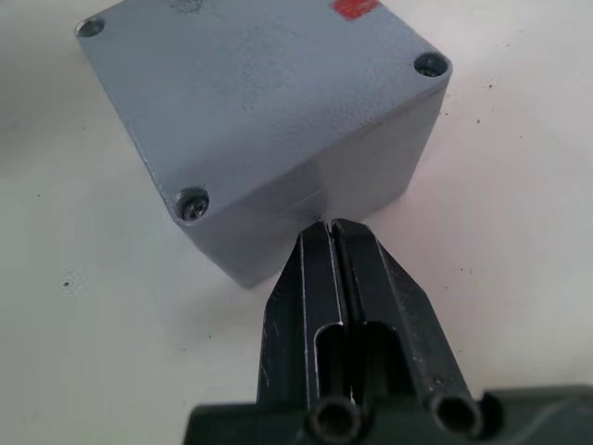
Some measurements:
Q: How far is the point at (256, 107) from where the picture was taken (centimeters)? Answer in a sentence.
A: In this image, the depth of the point at (256, 107) is roughly 8.0 centimeters.
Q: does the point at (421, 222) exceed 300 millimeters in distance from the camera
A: No.
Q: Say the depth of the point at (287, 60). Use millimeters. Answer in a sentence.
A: From the viewpoint of this photo, the point at (287, 60) is 84 millimeters away.
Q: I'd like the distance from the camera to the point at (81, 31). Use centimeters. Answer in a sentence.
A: The point at (81, 31) is at a depth of 9.7 centimeters.
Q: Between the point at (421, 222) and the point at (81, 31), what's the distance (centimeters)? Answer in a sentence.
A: As the crow flies, the point at (421, 222) to the point at (81, 31) is 11.6 centimeters.
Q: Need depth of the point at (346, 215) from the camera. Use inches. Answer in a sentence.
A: The estimated depth of the point at (346, 215) from the camera is 4.3 inches.
